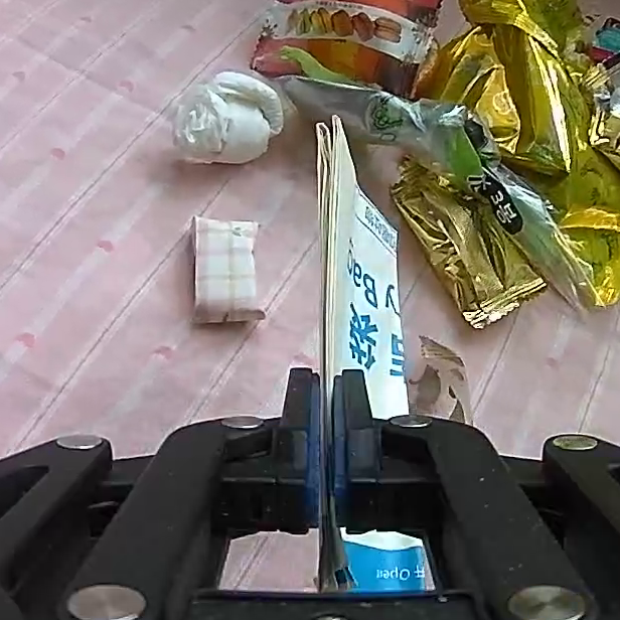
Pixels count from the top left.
Query: In which direction, leftward or rightward from the camera, would a sideways sweep of the orange snack packet at (x=352, y=25) bring it into contact with the white tissue wad?
Result: leftward
Query: If this photo were turned upside down, would the orange snack packet at (x=352, y=25) show up to the left or right of the white tissue wad?
Result: left
